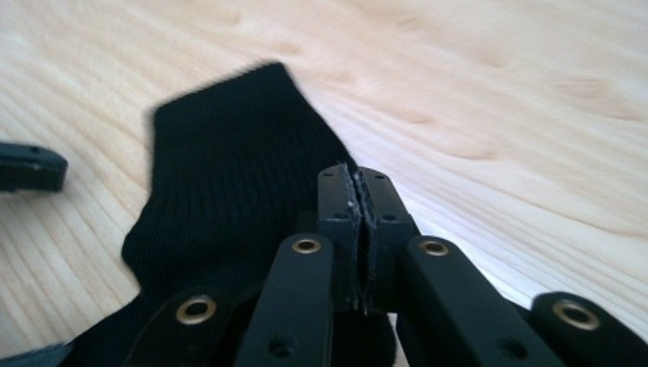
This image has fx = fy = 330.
<question>I'm trying to tell which is farther from the camera, the spot at (616,22) or the spot at (188,158).</question>
<answer>The spot at (616,22).</answer>
<question>Let me know the depth of the spot at (540,233). Report lengths in cm.</question>
<answer>Roughly 13.4 centimeters.</answer>
<question>How far do you reckon the spot at (465,251) is from the spot at (188,158), in cm?</question>
<answer>Roughly 12.7 centimeters.</answer>
<question>So how far away from us is the spot at (497,167) in this picture, in cm?</question>
<answer>Roughly 15.0 centimeters.</answer>
<question>What's the depth of the spot at (523,230) in this frame, in cm?</question>
<answer>Roughly 13.5 centimeters.</answer>
<question>How far from the camera would you say the spot at (465,251) is, in cm?</question>
<answer>Roughly 13.2 centimeters.</answer>
<question>Not the pixel distance, the real one: how far is the spot at (616,22) from the spot at (497,167), in cm?</question>
<answer>Roughly 13.6 centimeters.</answer>
<question>Give me the depth of the spot at (178,136). Report lengths in cm.</question>
<answer>Roughly 16.3 centimeters.</answer>
